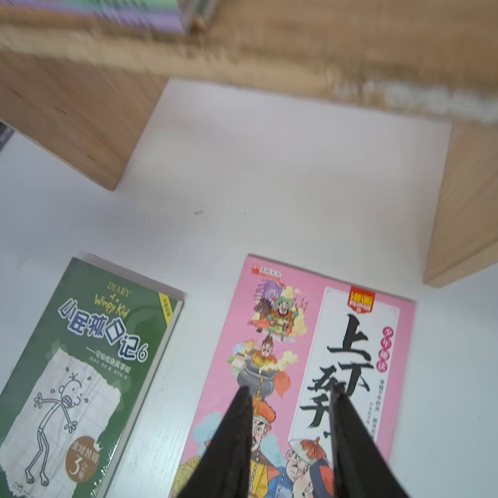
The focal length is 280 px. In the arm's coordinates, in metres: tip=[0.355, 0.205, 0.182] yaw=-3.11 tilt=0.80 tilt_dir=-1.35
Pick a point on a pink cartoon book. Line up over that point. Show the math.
Pink cartoon book: at (312, 333)
Going straight down, the gripper lands at: (324, 365)
Offset right in the image ≈ -0.010 m
Offset up in the image ≈ 0.027 m
Image right, in the arm's axes = (cos(yaw), sin(yaw)) = (cos(-3.11), sin(-3.11)) = (-1.000, -0.032)
Image up, in the arm's axes = (-sin(yaw), cos(yaw)) = (0.032, -1.000)
Move = offset right · image right + offset up · image up = -0.010 · (-1.000, -0.032) + 0.027 · (0.032, -1.000) = (0.011, -0.027) m
New position = tip + move = (0.355, 0.205) + (0.011, -0.027) = (0.366, 0.178) m
Distance to move = √(0.011² + (-0.027)²) = 0.029 m
Lined up before the move (within 0.02 m)? 0.029 ≥ 0.02, so no
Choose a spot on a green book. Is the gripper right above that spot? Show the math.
Green book: at (50, 445)
Going straight down, the gripper lands at: (324, 365)
Offset right in the image ≈ -0.265 m
Offset up in the image ≈ -0.073 m
Image right, in the arm's axes = (cos(yaw), sin(yaw)) = (cos(-3.11), sin(-3.11)) = (-1.000, -0.032)
Image up, in the arm's axes = (-sin(yaw), cos(yaw)) = (0.032, -1.000)
Move = offset right · image right + offset up · image up = -0.265 · (-1.000, -0.032) + (-0.073) · (0.032, -1.000) = (0.263, 0.081) m
New position = tip + move = (0.355, 0.205) + (0.263, 0.081) = (0.618, 0.286) m
Distance to move = √(0.263² + 0.081²) = 0.275 m
Lined up (within 0.02 m)? 0.275 ≥ 0.02, so no
